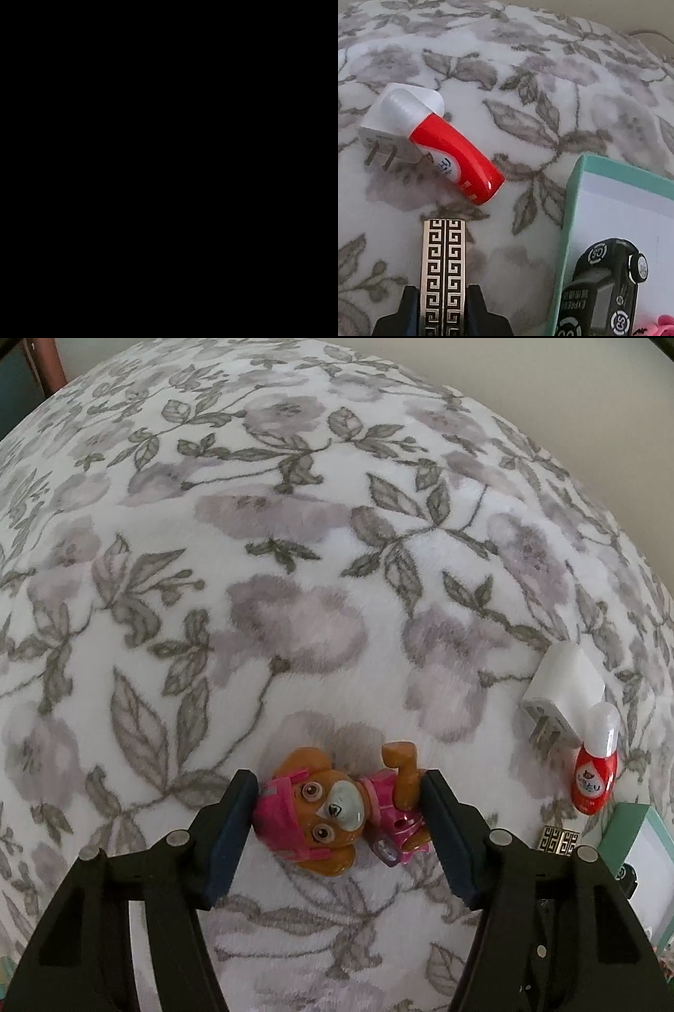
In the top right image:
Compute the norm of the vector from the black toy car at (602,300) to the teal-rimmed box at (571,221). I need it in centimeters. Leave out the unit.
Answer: 3.8
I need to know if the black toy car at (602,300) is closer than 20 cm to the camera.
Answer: yes
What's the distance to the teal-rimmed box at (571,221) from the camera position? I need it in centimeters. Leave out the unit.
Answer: 11.9
